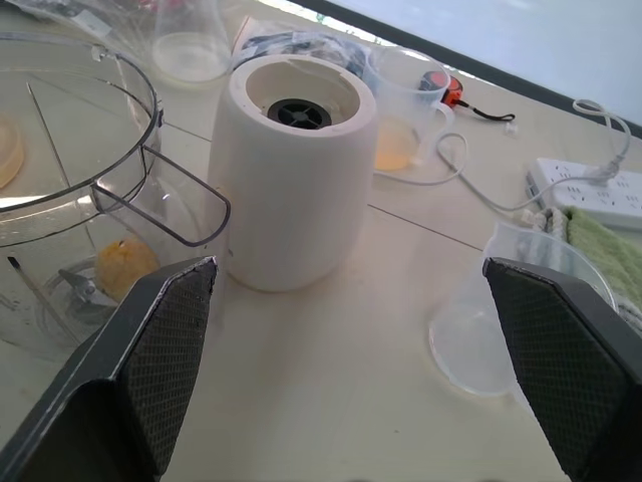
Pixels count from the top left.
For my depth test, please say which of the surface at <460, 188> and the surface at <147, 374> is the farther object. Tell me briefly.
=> The surface at <460, 188>, it's more distant.
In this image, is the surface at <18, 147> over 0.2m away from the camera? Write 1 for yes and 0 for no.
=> 1
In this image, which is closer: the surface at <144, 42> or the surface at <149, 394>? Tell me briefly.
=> Closer: the surface at <149, 394>
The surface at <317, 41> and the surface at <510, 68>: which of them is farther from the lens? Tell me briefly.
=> The surface at <510, 68>, I'd say.
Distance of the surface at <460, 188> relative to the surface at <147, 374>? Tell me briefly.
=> Straight line: 0.469m.
